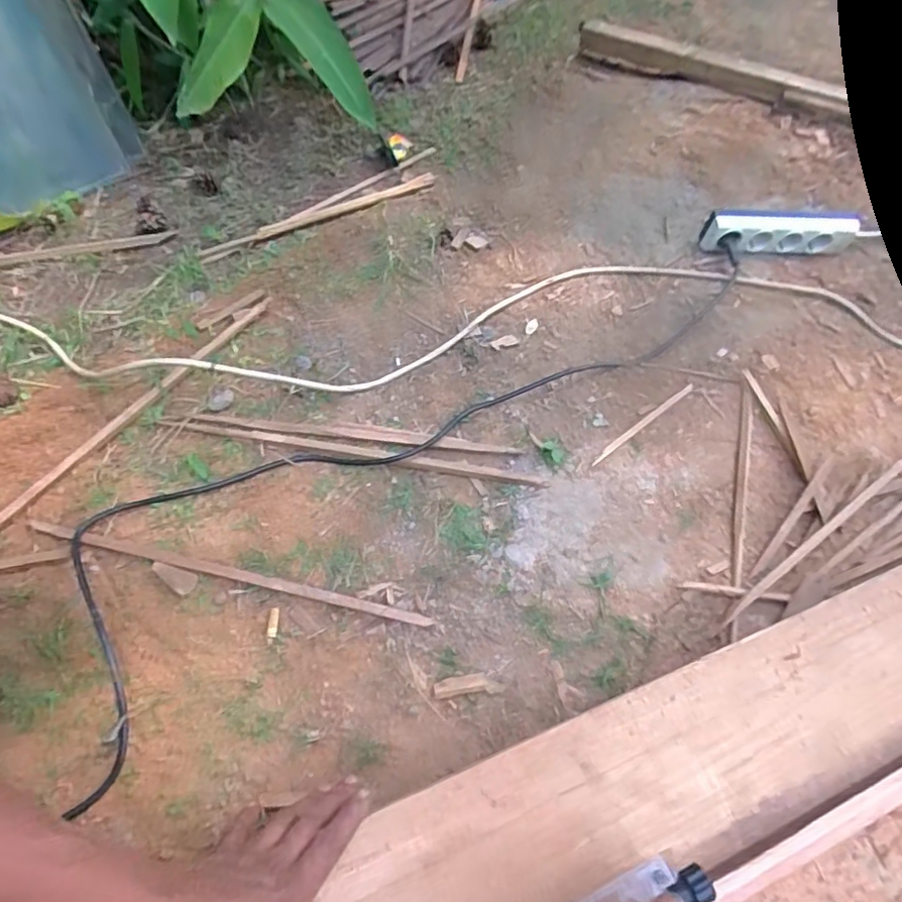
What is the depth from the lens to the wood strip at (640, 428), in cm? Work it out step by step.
Edges: (591, 464), (693, 385)
Actual span across the view ≈ 16.9 cm
Apparent span = √((693 - 591)² + (464 - 385)²) = 129 px
Focal length ≈ 580 px
Distance from the camera = focal length · actual span / apparent span = 580 · 16.9 / 129 = 76.0 cm
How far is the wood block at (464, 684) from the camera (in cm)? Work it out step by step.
Edges: (433, 691), (488, 680)
Actual span across the view ≈ 5.5 cm
Apparent span = √((488 - 433)² + (691 - 680)²) = 56 px
Distance from the camera = focal length · actual span / apparent span = 580 · 5.5 / 56 = 57.0 cm
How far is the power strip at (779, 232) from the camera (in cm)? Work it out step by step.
Edges: (701, 230), (860, 233)
Actual span across the view ≈ 26.1 cm
Apparent span = √((860 - 701)² + (233 - 230)²) = 159 px
Distance from the camera = focal length · actual span / apparent span = 580 · 26.1 / 159 = 95.2 cm
